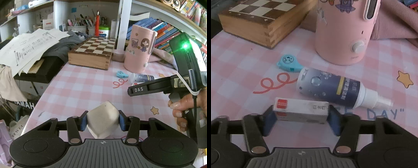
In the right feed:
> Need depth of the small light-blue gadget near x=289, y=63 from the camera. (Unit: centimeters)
It's about 19.8 cm away.
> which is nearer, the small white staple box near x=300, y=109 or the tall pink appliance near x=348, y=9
The small white staple box is nearer.
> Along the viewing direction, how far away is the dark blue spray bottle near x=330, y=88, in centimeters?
Roughly 15.7 cm.
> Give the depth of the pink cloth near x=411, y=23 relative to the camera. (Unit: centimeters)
I'd say 23.6 cm.
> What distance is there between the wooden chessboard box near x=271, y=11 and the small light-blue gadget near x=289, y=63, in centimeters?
~10.3 cm
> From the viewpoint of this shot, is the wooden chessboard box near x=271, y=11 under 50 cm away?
yes
